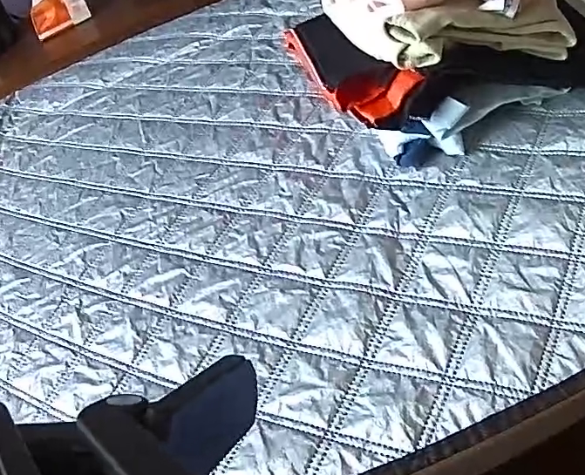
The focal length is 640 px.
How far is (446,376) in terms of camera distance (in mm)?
359

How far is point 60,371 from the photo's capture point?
1.482ft

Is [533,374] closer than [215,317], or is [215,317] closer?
[533,374]

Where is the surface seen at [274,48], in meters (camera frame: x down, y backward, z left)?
(-0.206, -0.696, 0.025)

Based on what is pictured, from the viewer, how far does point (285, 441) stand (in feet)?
1.178

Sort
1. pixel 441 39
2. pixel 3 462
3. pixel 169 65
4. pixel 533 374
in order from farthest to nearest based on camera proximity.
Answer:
pixel 169 65 → pixel 441 39 → pixel 533 374 → pixel 3 462

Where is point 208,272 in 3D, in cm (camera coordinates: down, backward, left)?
(2.5, -47.6, 6.2)

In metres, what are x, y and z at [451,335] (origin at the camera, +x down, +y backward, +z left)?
(0.059, -0.376, -0.093)

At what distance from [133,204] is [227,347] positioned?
200 mm

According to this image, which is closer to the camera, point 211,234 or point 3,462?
point 3,462

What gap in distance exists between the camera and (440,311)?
0.391 metres

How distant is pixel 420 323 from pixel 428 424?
2.71 inches

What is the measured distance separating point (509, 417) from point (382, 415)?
7.1 centimetres

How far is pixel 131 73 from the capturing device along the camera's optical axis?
756 millimetres

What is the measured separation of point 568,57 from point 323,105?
0.223 m

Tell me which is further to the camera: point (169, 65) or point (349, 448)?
point (169, 65)

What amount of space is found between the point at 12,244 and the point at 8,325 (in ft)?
0.348

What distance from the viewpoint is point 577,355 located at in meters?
0.340

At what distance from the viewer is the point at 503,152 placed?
47.7 cm

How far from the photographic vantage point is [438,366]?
364mm

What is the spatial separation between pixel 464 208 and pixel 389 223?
0.177 ft

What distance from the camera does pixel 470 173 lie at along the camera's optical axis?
46.9cm

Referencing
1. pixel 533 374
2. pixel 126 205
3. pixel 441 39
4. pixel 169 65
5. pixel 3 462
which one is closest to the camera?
pixel 3 462
